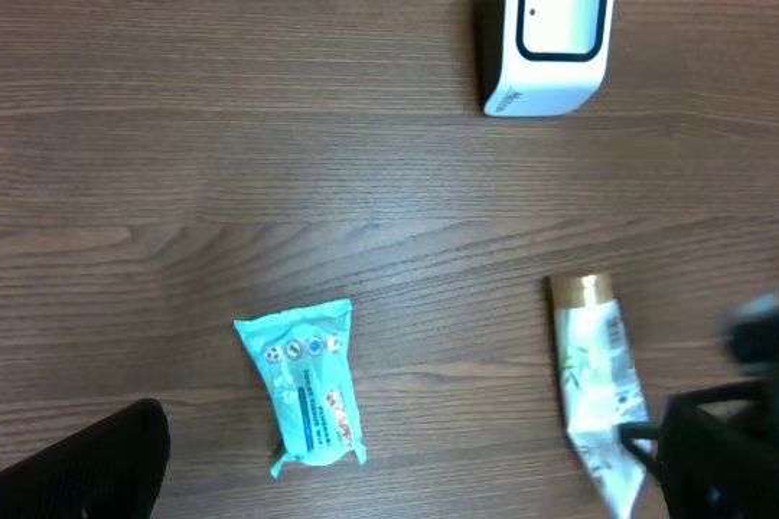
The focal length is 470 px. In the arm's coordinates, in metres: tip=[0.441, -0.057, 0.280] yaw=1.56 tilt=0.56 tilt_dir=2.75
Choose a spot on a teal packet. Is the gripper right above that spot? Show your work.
Teal packet: pixel (296, 339)
Spot straight below the gripper: (324, 325)
Offset right in the picture: about -0.021 m
Offset up in the picture: about -0.010 m
Picture right, in the arm's axes = (cos(yaw), sin(yaw)) = (cos(1.56), sin(1.56)) = (0.011, 1.000)
Picture up, in the arm's axes = (-sin(yaw), cos(yaw)) = (-1.000, 0.011)
Move = offset right * picture right + offset up * picture up = -0.021 * (0.011, 1.000) + (-0.010) * (-1.000, 0.011) = (0.010, -0.021) m
Goal = tip + move = (0.441, -0.057) + (0.010, -0.021) = (0.451, -0.078) m
Length of the move = sqrt(0.010^2 + (-0.021)^2) = 0.023 m
Lined up (within 0.02 m)? 0.023 >= 0.02, so no
